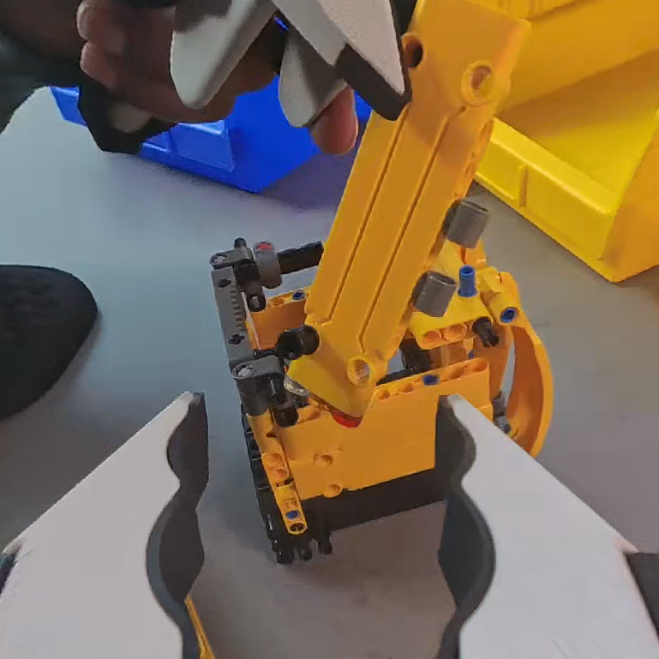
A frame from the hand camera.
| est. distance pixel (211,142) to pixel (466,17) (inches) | 13.6 |
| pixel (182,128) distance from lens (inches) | 19.0 |
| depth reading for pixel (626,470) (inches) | 10.7 |
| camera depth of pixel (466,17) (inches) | 5.7 |
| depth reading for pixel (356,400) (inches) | 6.7 |
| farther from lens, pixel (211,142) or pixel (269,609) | pixel (211,142) |
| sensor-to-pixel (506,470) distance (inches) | 4.2 |
